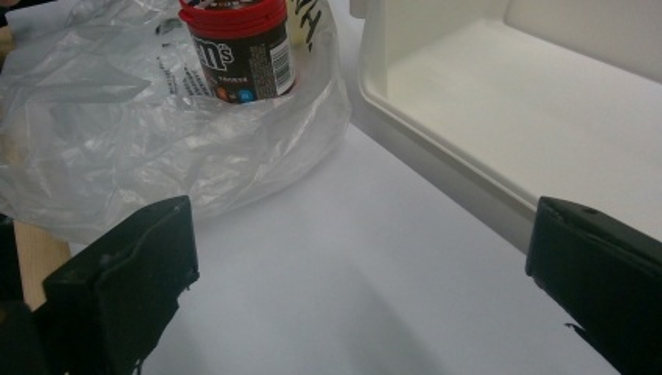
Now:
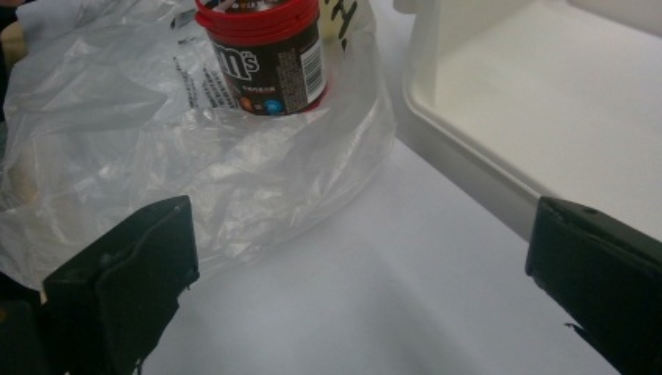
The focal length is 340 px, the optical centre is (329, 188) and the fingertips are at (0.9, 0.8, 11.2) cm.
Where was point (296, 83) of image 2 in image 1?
[267, 75]
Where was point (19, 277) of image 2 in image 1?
[11, 213]
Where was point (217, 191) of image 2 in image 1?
[192, 157]
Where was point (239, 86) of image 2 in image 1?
[216, 77]
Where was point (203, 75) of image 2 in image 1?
[184, 73]
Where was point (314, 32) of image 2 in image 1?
[282, 32]
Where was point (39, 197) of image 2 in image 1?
[29, 159]
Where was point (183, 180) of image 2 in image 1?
[162, 149]
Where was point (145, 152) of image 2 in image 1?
[129, 126]
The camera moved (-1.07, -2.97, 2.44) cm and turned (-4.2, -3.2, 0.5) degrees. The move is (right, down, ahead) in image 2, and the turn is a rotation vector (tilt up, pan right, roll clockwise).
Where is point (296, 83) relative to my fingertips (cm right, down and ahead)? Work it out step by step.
In image 1: (267, 75)
Lens distortion: small
With the camera's turn undone = (267, 75) rotated by (4.2, 3.2, -0.5) degrees = (284, 48)
Disparity in y = 48 - 83 = -35 px
Pixels from centre = 48 - 188 = -140 px
Depth = (focal length × move down - pixels from centre × move ahead) / disparity = (340 × (-2.97) - (-140) × 2.44) / (-35) = (-1009.8 - (-341.6)) / (-35) = -668.2 / (-35) = 19.1 cm
Right of the camera = (x - centre x) × depth / focal length = (296 - 329) × 19.1 / 340 = -1.9 cm
Down from the camera = (y - centre y) × depth / focal length = (83 - 188) × 19.1 / 340 = -5.9 cm
From the fingertips = (right, down, depth) - fingertips = (-1.9, -5.9, 19.1) - (0.9, 0.8, 11.2) = (-2.8, -6.7, 7.9) cm
Would closing now pinch that exact spot? no
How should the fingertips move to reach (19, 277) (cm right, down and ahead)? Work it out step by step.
In image 1: (11, 213)
Lens distortion: small
With the camera's turn undone = (11, 213) rotated by (4.2, 3.2, -0.5) degrees = (46, 190)
Disparity in y = 190 - 277 = -87 px
Pixels from centre = 190 - 188 = 2 px
Depth = (focal length × move down - pixels from centre × move ahead) / disparity = (340 × (-2.97) - 2 × 2.44) / (-87) = (-1009.8 - 4.88) / (-87) = -1014.68 / (-87) = 11.7 cm
Right of the camera = (x - centre x) × depth / focal length = (19 - 329) × 11.7 / 340 = -10.7 cm
Down from the camera = (y - centre y) × depth / focal length = (277 - 188) × 11.7 / 340 = 3.1 cm
From the fingertips = (right, down, depth) - fingertips = (-10.7, 3.1, 11.7) - (0.9, 0.8, 11.2) = (-11.6, 2.3, 0.5) cm
Would closing now pinch that exact spot? no
